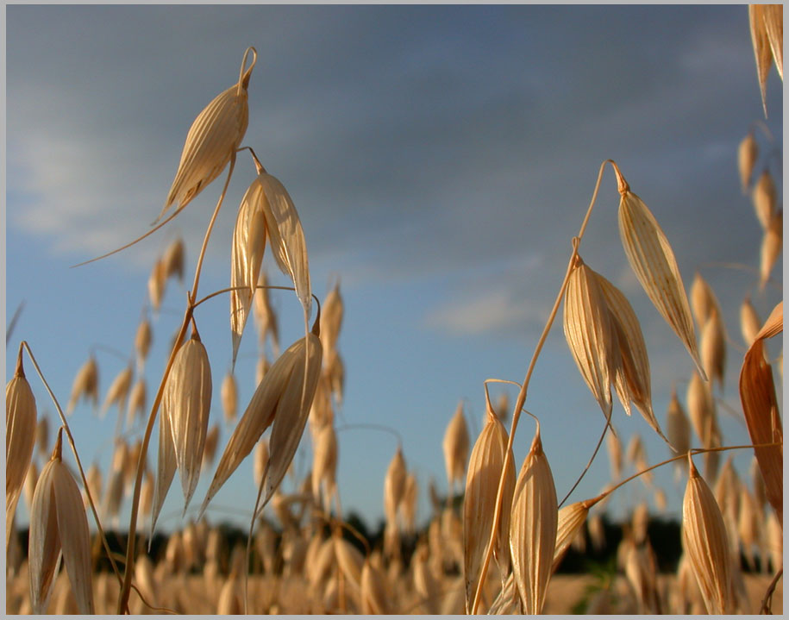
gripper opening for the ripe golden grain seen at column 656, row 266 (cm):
0.5
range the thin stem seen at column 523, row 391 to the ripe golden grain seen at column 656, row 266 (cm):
2.2
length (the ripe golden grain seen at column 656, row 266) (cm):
2.5
